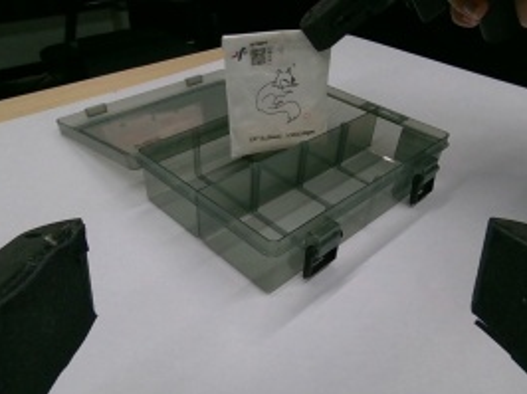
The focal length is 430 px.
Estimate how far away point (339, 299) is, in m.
0.248
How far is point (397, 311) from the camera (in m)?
0.243
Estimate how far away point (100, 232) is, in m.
0.283
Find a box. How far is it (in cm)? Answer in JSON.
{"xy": [282, 187], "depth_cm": 31.8}
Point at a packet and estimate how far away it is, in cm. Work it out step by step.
Location: (278, 90)
Opposite edges: (226, 96), (327, 88)
Span in pixels = sqrt((327 - 226)^2 + (96 - 88)^2) = 101 px
Actual span ≈ 7.5 cm
Depth = focal length * actual span / span in pixels = 430 * 7.5 / 101 = 31.9 cm
